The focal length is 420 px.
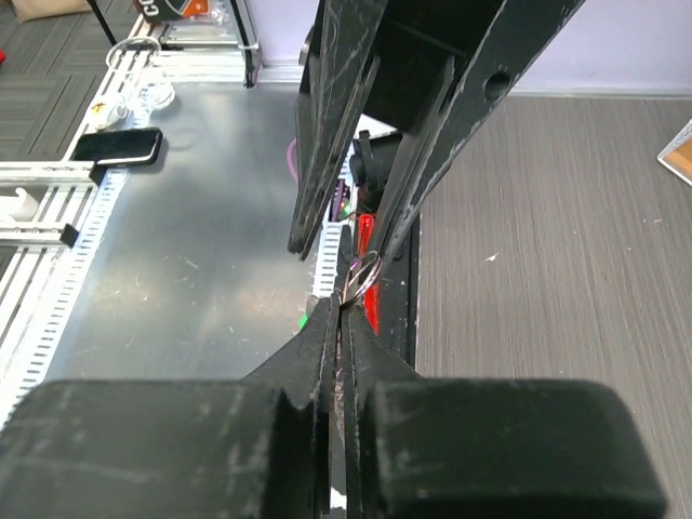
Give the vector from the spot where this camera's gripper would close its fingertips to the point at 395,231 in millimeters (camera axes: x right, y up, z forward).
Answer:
(20, 28, 2)

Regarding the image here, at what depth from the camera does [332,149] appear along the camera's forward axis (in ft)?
0.47

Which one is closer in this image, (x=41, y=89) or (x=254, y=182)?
(x=254, y=182)

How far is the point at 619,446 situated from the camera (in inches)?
1.24

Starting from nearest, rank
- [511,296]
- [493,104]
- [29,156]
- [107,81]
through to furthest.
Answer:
[493,104], [511,296], [107,81], [29,156]

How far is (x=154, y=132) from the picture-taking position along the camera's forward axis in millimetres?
704

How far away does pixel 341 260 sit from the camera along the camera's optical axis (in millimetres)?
590

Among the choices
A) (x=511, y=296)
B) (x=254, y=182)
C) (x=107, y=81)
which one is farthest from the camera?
(x=107, y=81)

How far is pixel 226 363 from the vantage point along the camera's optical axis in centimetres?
53.4

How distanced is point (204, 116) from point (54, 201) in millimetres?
279

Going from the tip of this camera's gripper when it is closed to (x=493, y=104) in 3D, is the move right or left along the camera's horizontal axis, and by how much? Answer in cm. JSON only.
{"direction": "right", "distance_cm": 5.0}

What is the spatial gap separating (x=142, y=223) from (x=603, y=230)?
673 mm

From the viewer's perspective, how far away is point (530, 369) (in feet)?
1.67

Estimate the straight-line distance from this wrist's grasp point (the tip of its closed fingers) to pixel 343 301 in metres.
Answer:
0.007

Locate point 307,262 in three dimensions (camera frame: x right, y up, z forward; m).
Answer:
(-0.056, -0.004, 0.592)

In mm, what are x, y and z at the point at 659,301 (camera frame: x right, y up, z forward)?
(398, -54, 535)

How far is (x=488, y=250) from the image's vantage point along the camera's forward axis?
0.58 metres

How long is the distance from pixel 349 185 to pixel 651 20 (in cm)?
53.4

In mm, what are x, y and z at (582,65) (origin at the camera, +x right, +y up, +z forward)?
(405, 335, 724)

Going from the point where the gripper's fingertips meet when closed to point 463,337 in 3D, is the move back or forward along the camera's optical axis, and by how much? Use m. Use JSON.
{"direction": "forward", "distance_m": 0.382}

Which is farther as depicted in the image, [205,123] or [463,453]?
[205,123]

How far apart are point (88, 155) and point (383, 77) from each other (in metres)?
0.69

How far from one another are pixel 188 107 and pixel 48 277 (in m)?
0.36

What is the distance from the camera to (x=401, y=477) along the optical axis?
0.03m

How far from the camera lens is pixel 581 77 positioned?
28.60 inches

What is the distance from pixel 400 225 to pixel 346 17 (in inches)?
2.68

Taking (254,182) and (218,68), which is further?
(218,68)
